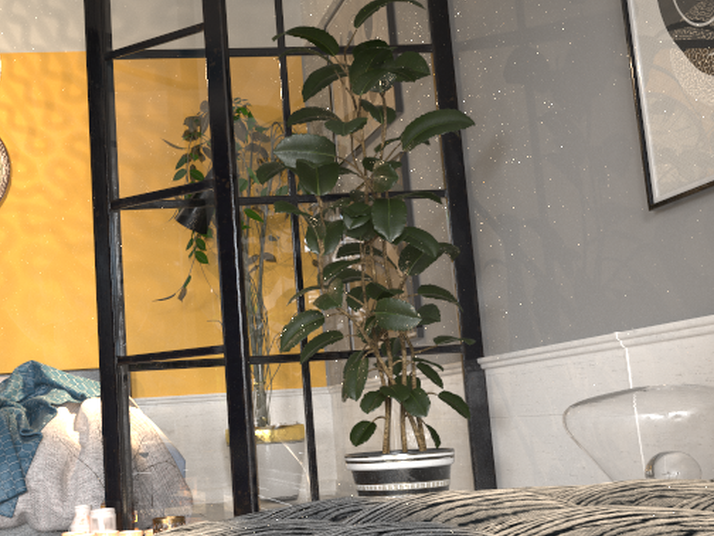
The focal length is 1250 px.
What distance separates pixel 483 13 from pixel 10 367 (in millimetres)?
3667

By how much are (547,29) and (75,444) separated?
92.4 inches

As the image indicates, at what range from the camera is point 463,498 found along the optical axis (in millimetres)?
899

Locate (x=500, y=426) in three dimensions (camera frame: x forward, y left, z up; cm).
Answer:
(458, -50, -56)

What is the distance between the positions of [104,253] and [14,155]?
113 inches

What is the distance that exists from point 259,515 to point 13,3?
6614 mm

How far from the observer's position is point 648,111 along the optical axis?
10.9 feet

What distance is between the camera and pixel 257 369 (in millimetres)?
4518

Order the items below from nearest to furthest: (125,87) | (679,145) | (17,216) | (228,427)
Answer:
(679,145) → (228,427) → (125,87) → (17,216)

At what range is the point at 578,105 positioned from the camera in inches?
149

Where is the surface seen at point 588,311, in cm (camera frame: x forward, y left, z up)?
(380, -68, -12)

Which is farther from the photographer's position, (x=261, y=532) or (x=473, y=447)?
(x=473, y=447)

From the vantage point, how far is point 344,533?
690 mm

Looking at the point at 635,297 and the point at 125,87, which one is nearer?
the point at 635,297

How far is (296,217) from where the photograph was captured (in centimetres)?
462

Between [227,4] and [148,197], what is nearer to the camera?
[148,197]

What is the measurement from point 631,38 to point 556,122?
605mm

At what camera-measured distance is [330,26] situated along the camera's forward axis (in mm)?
4758

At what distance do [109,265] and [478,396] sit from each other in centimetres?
142

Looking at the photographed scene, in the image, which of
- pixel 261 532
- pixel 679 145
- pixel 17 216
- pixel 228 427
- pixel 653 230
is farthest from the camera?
pixel 17 216

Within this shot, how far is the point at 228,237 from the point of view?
412cm

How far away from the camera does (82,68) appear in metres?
7.18

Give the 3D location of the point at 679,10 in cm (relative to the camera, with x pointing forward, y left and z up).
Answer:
(312, -78, 63)
